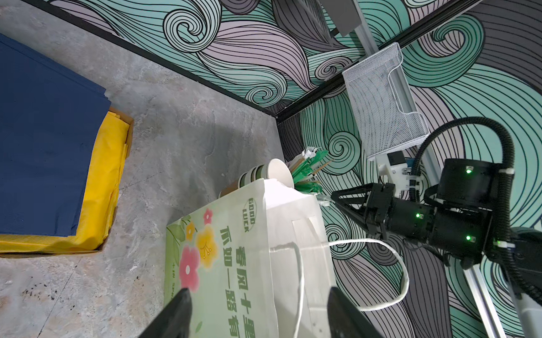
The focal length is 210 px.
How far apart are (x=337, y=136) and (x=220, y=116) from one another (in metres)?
0.43

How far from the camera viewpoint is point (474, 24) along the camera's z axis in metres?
0.59

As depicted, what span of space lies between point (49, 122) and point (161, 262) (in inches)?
10.09

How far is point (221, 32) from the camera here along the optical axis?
530 mm

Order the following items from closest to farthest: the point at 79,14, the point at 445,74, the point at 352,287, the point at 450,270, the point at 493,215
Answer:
the point at 493,215 < the point at 79,14 < the point at 450,270 < the point at 445,74 < the point at 352,287

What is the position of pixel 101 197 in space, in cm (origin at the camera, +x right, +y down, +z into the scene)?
(-25.9, 4.1, 30.6)

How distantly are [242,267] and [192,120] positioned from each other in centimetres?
40.5

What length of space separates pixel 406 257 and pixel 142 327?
2.205 ft

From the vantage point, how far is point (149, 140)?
42.2cm

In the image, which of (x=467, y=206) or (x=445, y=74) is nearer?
(x=467, y=206)

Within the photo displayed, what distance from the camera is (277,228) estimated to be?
0.35 metres

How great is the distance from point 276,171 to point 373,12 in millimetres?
491

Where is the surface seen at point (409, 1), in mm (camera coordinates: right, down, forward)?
(353, -403, 575)

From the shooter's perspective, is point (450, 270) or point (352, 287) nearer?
point (450, 270)

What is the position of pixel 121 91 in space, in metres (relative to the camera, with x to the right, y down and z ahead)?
(-0.300, -0.144, 0.409)

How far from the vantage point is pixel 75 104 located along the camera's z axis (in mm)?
291

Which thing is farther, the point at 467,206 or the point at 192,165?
the point at 192,165

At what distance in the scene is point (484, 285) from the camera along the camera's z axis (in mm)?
509

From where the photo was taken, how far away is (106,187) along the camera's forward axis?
1.035 feet

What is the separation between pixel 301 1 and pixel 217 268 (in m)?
0.38

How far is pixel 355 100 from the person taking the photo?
659 millimetres

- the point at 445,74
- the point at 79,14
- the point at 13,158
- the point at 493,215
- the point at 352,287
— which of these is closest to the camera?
the point at 13,158

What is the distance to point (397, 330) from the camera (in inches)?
24.49
